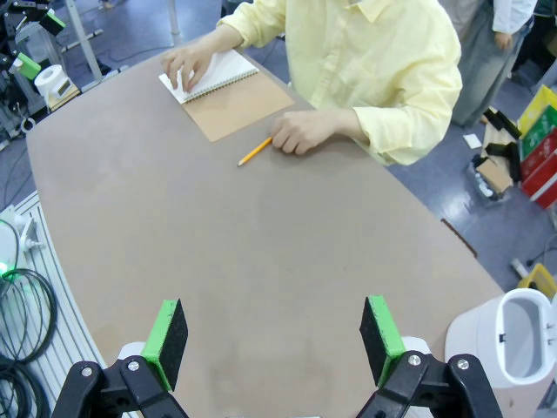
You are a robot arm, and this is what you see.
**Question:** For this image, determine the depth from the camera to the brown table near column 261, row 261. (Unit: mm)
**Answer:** 486

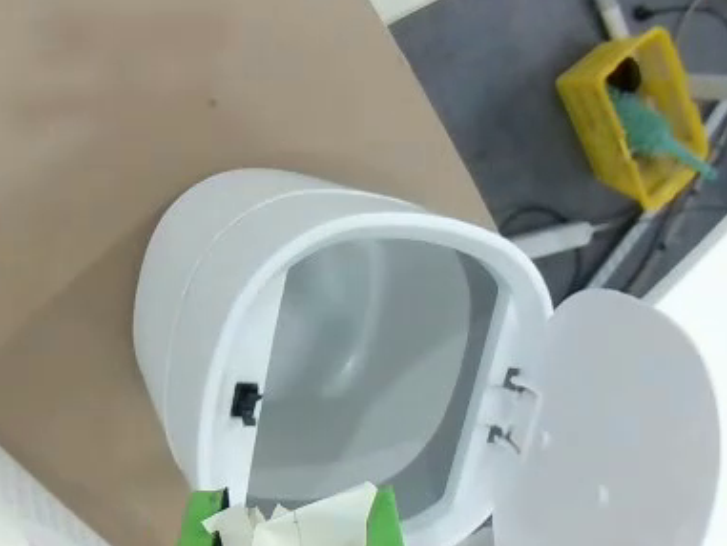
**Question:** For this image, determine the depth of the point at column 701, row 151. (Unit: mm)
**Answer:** 1523

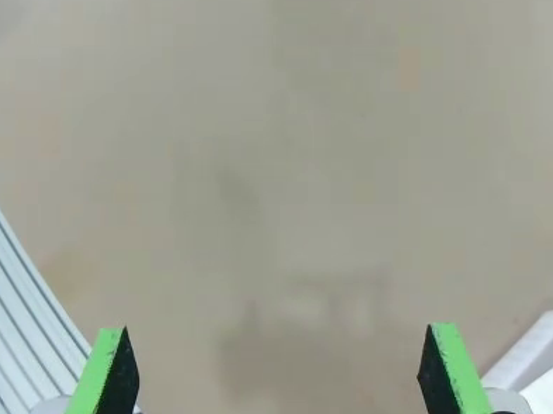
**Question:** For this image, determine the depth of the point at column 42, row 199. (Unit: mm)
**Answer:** 460

